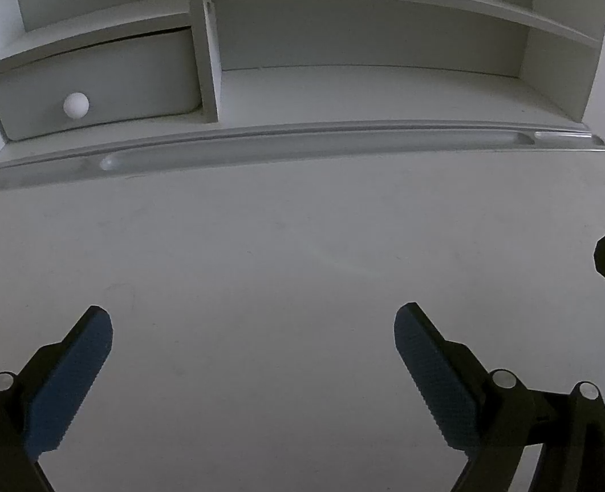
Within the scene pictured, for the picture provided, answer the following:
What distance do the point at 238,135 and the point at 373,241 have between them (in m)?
0.153

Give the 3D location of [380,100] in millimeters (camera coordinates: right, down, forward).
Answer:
(87, -153, 347)

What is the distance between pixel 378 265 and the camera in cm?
21.4

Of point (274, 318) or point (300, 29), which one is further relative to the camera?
point (300, 29)

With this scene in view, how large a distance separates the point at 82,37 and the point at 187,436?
0.318m

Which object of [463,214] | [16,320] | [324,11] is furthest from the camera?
[324,11]

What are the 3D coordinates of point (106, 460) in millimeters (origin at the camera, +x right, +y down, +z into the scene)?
(-91, 109, 130)

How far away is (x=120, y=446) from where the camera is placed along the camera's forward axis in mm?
136

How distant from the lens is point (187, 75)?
0.918 ft

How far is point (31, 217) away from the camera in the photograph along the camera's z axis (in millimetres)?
231

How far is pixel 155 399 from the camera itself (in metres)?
0.155

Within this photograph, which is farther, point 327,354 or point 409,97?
point 409,97

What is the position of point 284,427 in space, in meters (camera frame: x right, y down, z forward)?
(-0.006, 0.086, 0.151)

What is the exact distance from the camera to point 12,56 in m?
0.212

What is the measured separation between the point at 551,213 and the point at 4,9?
24.37 inches

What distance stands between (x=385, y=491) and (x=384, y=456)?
0.058 ft

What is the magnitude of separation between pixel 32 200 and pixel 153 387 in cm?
21.6

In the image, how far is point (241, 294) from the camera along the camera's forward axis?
0.199 meters

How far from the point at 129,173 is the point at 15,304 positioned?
14.4 cm

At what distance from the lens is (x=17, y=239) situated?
0.214 meters

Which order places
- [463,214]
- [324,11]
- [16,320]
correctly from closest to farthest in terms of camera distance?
[16,320] → [463,214] → [324,11]

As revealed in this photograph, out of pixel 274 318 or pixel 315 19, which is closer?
pixel 274 318

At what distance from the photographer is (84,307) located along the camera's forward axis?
18.5cm
